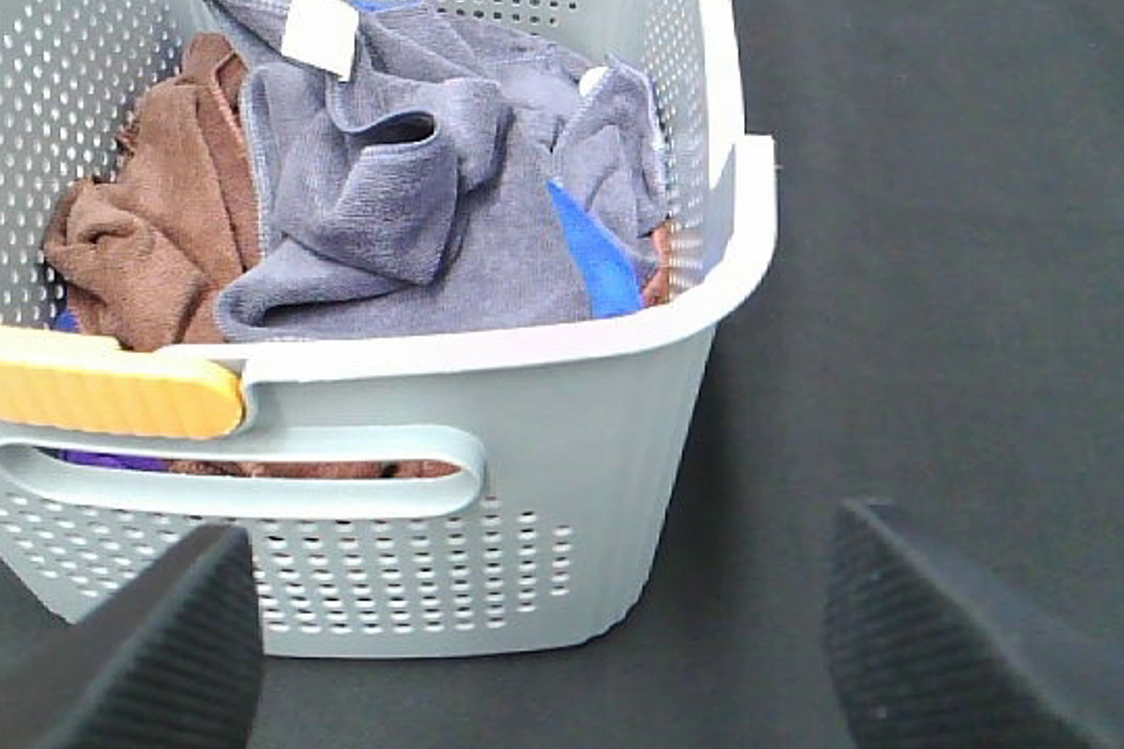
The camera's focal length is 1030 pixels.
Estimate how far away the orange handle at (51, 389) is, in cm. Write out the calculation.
Physical size ≈ 2.2 cm
Edge pixels: (47, 425), (60, 332)
Size in the image = √((60 - 47)² + (425 - 332)²) = 94 px
Depth = focal length · physical size / size in the image = 1030 · 2.2 / 94 = 24.1 cm
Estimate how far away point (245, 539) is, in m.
0.113
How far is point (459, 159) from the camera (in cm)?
41.2
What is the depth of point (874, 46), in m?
0.620
